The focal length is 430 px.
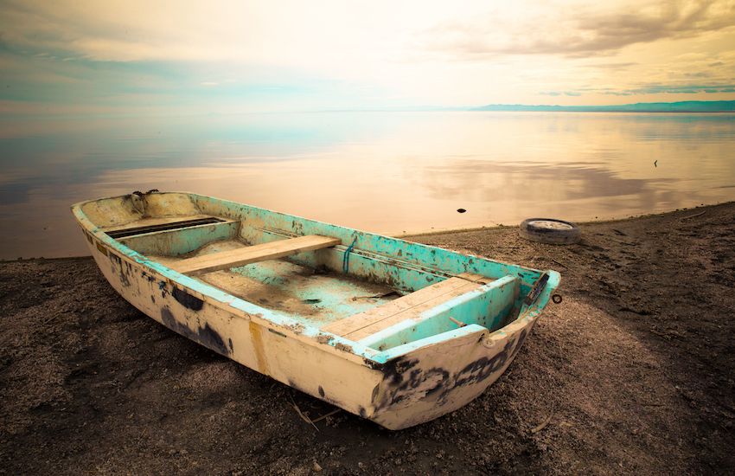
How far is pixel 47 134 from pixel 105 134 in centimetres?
378

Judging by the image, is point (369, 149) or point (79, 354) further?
point (369, 149)

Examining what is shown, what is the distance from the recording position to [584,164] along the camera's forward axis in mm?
17422

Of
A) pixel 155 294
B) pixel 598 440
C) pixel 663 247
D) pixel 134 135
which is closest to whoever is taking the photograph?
pixel 598 440

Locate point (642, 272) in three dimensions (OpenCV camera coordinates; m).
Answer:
(3.61, 0.45, 5.59)

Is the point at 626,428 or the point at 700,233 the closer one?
the point at 626,428

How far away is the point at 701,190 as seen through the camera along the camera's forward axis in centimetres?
1203

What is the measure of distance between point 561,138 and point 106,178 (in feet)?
92.3

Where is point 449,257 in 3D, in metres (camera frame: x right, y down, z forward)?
(0.71, 0.17, 3.71)

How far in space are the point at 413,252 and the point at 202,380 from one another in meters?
2.06

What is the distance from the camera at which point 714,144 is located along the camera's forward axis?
24.1m

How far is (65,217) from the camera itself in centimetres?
914

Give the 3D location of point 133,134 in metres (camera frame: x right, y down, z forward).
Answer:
(-16.18, -7.15, 29.52)

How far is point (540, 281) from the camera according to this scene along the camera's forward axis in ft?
10.1

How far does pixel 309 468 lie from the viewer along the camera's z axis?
2.40 meters

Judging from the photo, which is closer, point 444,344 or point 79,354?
point 444,344

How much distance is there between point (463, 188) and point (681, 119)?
205 ft

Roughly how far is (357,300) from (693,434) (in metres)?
2.57

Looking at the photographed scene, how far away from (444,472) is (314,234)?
9.79 feet

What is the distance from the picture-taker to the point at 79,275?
5633 mm

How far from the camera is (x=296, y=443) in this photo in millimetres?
2590

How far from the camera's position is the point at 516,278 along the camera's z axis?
3.32 meters

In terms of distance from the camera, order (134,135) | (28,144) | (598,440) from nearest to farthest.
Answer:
(598,440) < (28,144) < (134,135)
